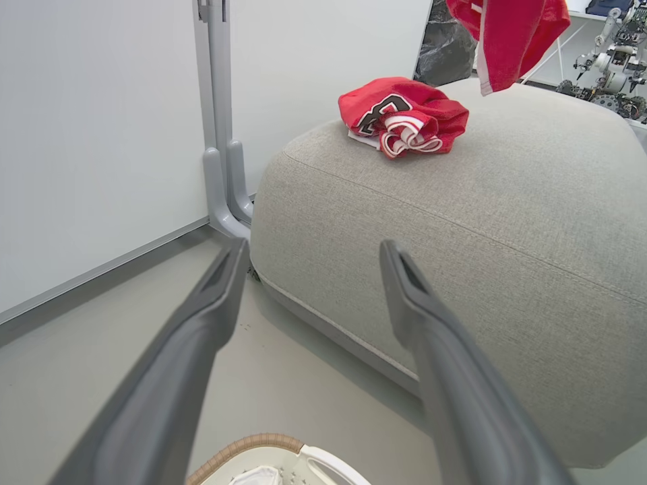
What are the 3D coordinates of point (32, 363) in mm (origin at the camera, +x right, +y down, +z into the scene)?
(-456, 191, 476)

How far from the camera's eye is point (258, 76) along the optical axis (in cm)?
68.1

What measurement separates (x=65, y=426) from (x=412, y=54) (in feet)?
4.665

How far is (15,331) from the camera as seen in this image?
51.2cm

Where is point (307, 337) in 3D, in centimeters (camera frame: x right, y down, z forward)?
(-2.8, 17.2, 59.8)

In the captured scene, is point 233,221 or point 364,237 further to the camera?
point 233,221

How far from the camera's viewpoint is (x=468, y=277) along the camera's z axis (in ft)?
1.144

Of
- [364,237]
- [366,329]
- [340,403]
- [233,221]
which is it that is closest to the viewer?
[364,237]

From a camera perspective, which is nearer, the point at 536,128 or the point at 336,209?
the point at 336,209

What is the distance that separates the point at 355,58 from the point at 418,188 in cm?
71.9

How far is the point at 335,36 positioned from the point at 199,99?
0.440 m

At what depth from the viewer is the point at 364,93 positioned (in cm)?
44.5

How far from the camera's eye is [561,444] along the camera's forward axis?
1.184 feet

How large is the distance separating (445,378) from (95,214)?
23.91 inches

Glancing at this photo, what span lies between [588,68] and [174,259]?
3.217 metres

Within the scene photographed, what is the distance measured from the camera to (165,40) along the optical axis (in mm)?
490

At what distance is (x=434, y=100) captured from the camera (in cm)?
43.4

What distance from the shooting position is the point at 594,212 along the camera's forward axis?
1.174 feet

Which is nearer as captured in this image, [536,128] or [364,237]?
[364,237]

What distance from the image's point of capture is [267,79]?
705 mm

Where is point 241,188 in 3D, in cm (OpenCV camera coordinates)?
(-19.2, -12.8, 76.0)

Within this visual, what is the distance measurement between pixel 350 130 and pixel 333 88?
530 mm

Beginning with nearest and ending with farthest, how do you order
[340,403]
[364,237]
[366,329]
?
1. [364,237]
2. [366,329]
3. [340,403]
